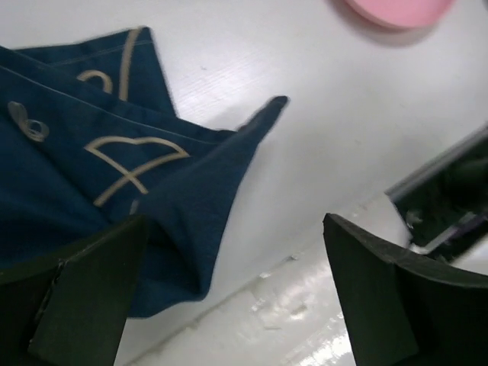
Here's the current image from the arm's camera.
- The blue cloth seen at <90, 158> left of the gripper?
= yes
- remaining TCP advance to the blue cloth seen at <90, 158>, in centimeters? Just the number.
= 13
